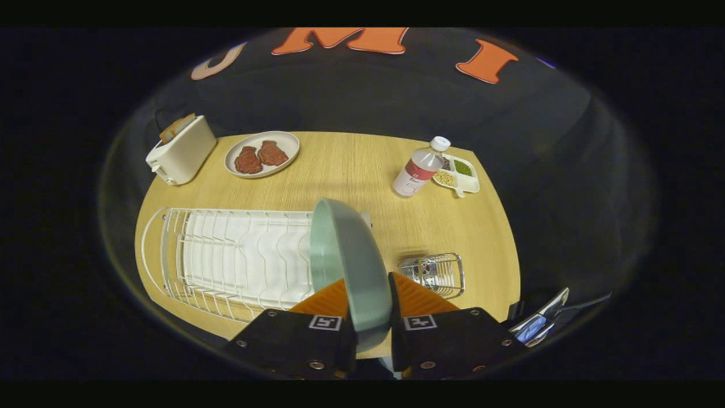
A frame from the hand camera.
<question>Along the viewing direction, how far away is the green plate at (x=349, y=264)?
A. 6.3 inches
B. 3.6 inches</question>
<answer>B</answer>
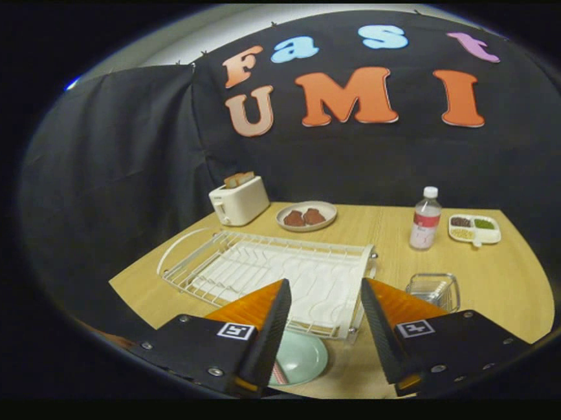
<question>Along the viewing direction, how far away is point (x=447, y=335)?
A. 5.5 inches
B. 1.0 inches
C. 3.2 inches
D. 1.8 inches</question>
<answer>D</answer>
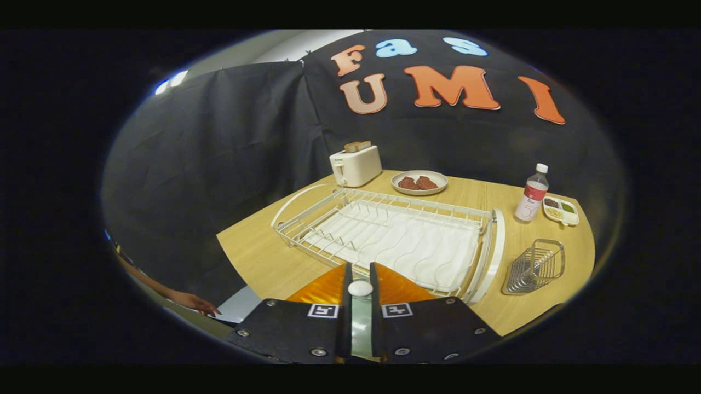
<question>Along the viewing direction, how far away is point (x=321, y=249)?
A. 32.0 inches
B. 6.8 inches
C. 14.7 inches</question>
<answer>C</answer>
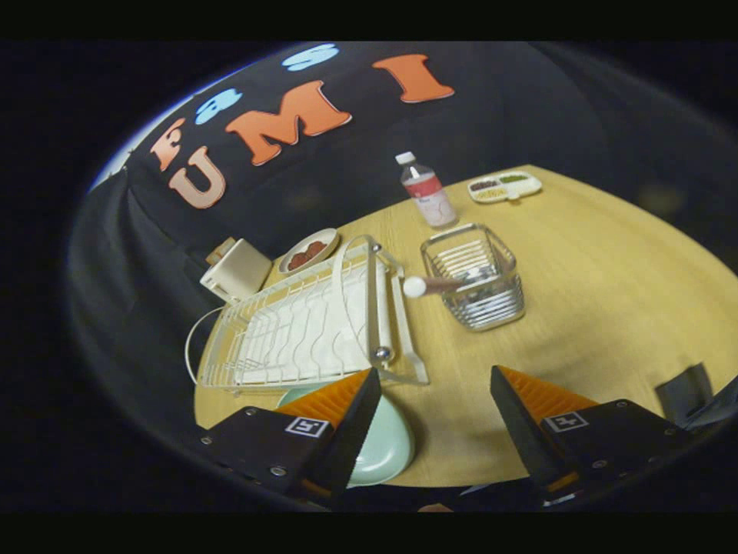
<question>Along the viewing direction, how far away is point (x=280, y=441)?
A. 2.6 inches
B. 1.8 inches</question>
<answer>A</answer>
